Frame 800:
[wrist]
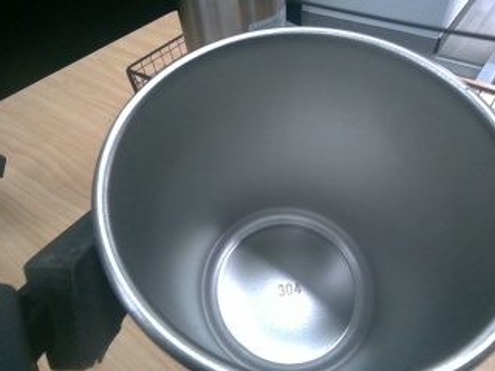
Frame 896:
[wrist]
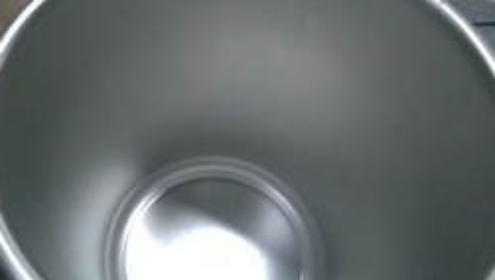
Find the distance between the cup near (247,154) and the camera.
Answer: 120 millimeters
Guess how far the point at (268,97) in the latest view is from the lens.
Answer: 106 millimeters
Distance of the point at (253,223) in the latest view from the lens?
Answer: 117 millimeters
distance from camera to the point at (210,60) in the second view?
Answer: 100 millimeters
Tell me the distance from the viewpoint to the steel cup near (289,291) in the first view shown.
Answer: 108 millimeters
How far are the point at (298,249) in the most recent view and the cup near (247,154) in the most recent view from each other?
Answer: 28 millimeters
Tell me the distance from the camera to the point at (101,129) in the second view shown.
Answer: 93 millimeters
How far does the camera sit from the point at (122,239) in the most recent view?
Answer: 107 millimeters
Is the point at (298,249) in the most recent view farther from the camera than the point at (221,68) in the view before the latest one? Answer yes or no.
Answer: Yes
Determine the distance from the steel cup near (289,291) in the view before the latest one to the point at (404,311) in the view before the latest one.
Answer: 36 millimeters
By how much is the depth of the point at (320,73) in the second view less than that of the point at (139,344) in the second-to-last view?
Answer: 142 millimeters
